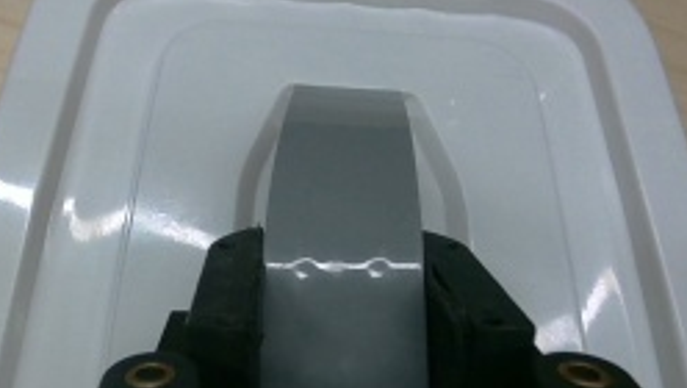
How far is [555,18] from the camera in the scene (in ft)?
0.69

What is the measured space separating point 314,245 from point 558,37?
153 millimetres

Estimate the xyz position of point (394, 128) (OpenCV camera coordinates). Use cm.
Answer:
(1.0, -1.3, 12.8)

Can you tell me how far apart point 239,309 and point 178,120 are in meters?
0.11

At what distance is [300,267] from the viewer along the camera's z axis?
0.09 m

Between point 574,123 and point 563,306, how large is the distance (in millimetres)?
61

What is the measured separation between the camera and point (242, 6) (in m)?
0.20

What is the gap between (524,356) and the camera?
0.08 metres

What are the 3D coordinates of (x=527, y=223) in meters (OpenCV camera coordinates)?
(0.054, 0.009, 0.185)

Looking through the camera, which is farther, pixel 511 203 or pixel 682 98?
pixel 682 98

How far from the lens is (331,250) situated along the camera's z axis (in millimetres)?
93

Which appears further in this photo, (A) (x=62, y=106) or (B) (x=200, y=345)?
(A) (x=62, y=106)

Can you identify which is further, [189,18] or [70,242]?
[189,18]

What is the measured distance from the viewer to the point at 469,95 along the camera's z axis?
0.654 feet

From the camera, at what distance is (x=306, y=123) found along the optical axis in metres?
0.13

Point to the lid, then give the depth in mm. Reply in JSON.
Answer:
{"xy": [81, 267], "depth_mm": 153}

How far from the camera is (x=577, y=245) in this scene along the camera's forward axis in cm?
18.4

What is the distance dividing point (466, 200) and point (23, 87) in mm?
133
